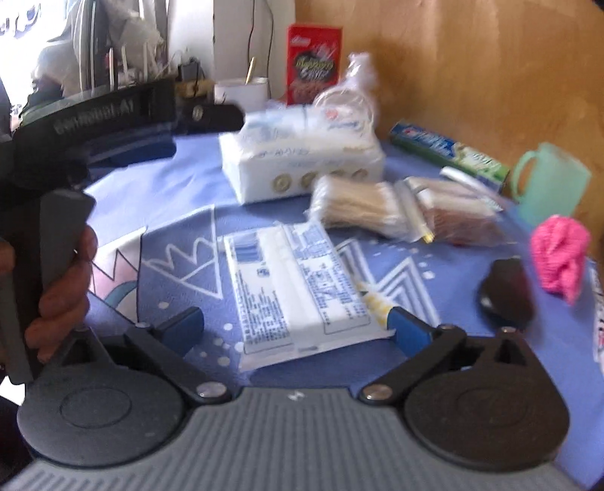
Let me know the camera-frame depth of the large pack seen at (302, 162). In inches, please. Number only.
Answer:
9
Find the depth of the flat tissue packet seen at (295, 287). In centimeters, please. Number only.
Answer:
16
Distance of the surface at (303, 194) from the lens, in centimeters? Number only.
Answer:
26
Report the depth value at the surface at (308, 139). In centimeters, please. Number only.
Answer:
25
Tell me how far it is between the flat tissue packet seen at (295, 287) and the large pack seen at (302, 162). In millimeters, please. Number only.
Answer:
120
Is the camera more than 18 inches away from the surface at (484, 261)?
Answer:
no
